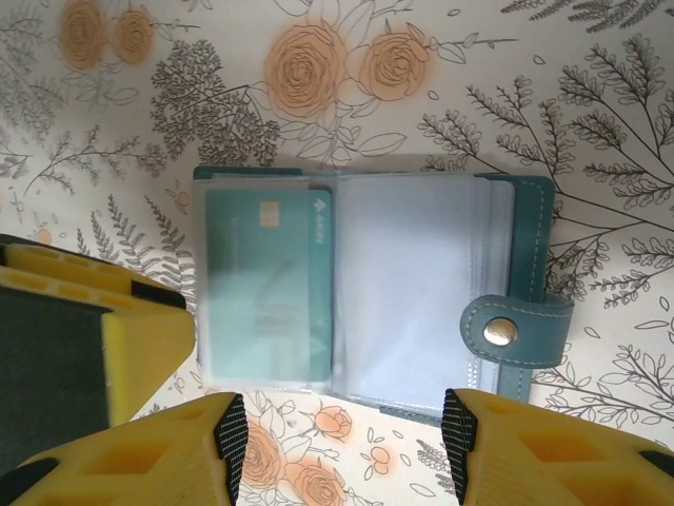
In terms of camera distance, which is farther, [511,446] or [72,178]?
[72,178]

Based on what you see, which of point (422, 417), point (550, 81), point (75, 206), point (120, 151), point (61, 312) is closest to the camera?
point (61, 312)

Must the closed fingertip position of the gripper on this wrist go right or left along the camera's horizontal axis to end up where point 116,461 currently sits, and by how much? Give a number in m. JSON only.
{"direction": "left", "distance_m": 0.038}

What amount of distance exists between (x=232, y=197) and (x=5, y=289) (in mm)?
89

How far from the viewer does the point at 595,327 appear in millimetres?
146

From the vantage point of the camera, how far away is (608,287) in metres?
0.14

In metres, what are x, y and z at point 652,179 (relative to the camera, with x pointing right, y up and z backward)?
(0.103, 0.024, -0.134)

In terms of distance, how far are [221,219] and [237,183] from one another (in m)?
0.02

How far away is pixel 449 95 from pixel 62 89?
0.23 metres

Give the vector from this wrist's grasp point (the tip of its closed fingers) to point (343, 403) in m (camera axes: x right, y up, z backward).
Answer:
(0.001, -0.035, -0.099)

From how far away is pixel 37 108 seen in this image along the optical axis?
0.835ft

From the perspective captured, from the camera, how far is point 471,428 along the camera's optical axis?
0.252ft

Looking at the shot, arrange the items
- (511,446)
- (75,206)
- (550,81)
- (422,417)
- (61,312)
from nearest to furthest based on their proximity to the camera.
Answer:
(511,446) → (61,312) → (550,81) → (422,417) → (75,206)

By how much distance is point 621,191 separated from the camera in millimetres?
138

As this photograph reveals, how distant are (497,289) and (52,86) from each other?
0.906ft

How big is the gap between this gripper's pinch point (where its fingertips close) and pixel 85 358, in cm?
7.1

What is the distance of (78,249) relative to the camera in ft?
0.84

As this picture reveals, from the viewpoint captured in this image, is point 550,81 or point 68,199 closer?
point 550,81

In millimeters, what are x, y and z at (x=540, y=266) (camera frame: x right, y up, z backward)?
(71, -5, -144)

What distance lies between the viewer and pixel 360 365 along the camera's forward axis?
17.9 centimetres

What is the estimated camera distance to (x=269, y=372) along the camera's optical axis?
19.0 cm

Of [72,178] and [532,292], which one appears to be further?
[72,178]

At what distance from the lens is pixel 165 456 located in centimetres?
6.4

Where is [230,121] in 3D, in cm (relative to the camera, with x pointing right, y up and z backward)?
(-5.3, 6.3, -19.8)

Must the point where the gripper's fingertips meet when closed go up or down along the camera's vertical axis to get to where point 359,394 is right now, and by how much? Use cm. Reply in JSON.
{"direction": "down", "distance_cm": 2.8}

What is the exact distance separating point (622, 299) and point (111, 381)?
0.17 metres

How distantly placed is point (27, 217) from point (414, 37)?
272 millimetres
